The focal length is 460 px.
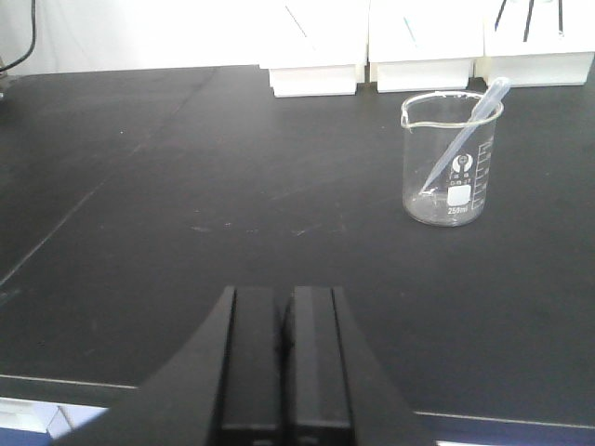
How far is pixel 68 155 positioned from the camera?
61.0 centimetres

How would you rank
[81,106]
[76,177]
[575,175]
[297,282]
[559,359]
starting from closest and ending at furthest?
[559,359], [297,282], [575,175], [76,177], [81,106]

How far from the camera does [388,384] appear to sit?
80 millimetres

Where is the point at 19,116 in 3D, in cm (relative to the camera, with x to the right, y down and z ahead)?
(-44.6, -14.3, 77.8)

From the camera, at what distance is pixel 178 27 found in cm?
91.9

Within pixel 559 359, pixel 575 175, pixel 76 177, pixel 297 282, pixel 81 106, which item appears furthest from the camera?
pixel 81 106

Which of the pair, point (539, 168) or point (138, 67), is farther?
point (138, 67)

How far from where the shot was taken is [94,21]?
93.3 cm

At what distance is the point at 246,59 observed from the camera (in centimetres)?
92.8

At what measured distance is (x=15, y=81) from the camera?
1009mm

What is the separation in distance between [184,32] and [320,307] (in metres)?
0.918

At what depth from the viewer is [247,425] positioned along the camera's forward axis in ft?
0.237

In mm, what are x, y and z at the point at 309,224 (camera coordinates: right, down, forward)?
(20, 20, 414)

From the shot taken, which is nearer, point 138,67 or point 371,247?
point 371,247

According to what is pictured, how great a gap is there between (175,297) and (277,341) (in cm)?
26.8

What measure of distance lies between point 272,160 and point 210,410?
0.477m

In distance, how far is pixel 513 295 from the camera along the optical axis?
1.025 feet

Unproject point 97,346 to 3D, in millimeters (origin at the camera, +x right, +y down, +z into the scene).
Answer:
(-128, 97, 312)

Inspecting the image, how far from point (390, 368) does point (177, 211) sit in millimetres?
265

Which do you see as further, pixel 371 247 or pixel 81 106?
pixel 81 106

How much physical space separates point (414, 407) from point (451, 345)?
1.94 inches

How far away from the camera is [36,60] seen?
0.975 metres
